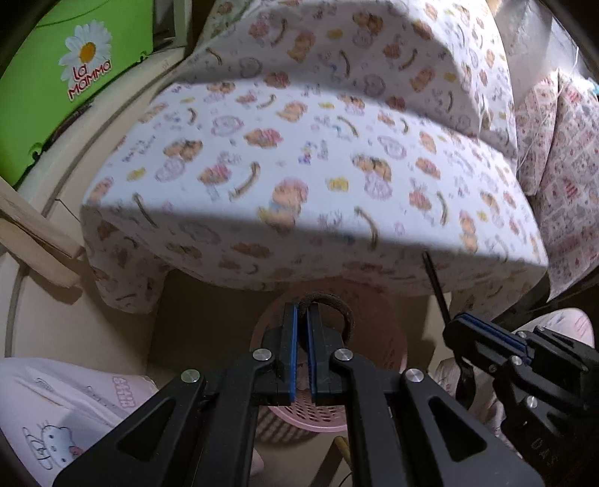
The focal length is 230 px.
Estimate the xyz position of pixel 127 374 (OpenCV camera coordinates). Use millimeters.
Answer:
(-346, 252, 321)

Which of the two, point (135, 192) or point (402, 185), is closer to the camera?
point (135, 192)

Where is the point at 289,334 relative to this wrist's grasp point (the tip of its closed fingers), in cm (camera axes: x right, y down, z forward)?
(-0.3, -0.1, -4.3)

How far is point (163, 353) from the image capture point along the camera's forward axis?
439mm

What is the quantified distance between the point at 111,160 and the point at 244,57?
0.651ft

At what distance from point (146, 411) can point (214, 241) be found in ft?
0.463

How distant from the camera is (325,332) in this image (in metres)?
0.092

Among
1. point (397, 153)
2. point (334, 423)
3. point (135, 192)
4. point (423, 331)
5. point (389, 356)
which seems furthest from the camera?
point (423, 331)

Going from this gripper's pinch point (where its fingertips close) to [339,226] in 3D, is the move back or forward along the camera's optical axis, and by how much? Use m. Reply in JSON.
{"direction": "forward", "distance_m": 0.021}

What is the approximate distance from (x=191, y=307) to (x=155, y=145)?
0.421 m

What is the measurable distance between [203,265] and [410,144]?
26.4 cm

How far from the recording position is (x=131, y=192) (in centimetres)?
14.2

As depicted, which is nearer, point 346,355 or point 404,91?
point 346,355

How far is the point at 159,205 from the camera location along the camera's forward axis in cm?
14.0

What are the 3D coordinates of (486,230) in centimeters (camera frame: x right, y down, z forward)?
(19.1, -2.0, 17.5)

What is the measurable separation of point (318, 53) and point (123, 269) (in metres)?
0.367

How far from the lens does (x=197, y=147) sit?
17.0 centimetres

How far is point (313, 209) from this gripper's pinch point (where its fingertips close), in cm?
6.7

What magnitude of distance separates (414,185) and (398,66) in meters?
0.184

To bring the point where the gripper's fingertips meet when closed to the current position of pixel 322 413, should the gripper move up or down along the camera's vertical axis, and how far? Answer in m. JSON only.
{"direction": "down", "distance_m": 0.234}

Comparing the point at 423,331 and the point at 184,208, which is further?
the point at 423,331

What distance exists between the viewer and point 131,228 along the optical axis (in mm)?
162

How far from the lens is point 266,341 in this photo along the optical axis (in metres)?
0.088

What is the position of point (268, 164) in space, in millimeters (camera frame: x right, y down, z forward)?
(-22, -66, 169)

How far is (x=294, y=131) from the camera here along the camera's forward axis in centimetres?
19.3

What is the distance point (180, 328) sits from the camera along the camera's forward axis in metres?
0.472

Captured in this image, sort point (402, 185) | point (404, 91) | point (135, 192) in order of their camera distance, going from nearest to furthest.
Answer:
point (135, 192) → point (402, 185) → point (404, 91)
